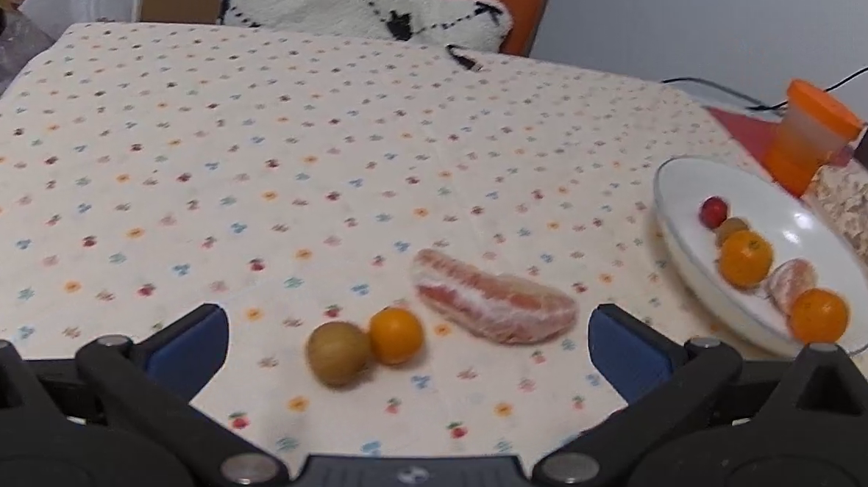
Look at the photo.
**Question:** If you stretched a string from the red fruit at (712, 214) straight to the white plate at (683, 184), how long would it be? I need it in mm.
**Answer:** 32 millimetres

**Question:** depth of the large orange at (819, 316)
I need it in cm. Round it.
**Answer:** 27 centimetres

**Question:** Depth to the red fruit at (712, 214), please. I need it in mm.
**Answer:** 367 millimetres

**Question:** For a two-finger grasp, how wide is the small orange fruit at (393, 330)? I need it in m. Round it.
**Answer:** 0.02 metres

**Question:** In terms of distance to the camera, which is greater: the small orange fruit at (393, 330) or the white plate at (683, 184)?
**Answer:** the white plate

